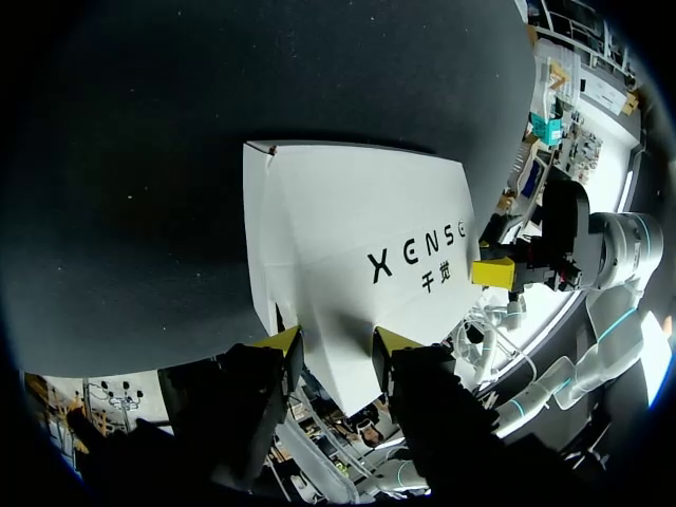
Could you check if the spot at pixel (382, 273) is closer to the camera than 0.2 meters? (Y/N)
Y.

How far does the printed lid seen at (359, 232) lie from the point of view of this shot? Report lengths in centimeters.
Close to 11 centimeters.

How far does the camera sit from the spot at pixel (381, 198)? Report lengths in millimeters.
117 millimeters from the camera.

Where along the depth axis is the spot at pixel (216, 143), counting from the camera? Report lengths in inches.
That's 4 inches.

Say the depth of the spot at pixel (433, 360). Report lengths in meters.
0.07 meters or so.

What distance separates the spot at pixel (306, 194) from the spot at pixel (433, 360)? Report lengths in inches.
They're about 3 inches apart.

